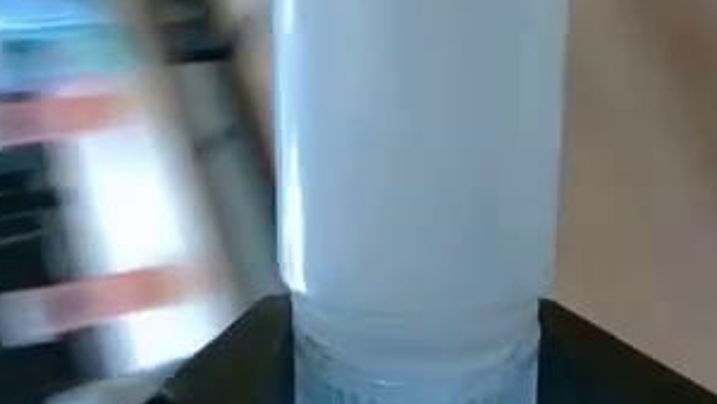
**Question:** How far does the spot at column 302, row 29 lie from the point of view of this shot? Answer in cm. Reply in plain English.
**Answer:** Somewhere near 8.9cm.

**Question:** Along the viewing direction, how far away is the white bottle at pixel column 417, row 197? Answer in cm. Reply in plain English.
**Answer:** About 8.8cm from the camera.

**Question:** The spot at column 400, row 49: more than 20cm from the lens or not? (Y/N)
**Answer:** N.

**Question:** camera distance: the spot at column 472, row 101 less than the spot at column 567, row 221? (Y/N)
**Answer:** Y.

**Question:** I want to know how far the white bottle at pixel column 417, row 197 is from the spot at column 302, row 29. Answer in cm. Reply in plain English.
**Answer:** Somewhere around 2.3cm.

